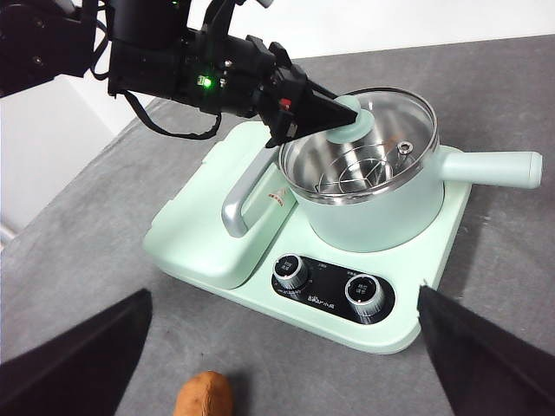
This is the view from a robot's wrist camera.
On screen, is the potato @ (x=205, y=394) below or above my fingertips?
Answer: below
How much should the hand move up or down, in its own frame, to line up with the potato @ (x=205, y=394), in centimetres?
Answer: down by 22.9 centimetres
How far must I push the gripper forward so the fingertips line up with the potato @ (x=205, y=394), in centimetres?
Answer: 17.8 centimetres
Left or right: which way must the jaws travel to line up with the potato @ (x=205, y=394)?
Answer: left
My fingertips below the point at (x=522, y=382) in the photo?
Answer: no
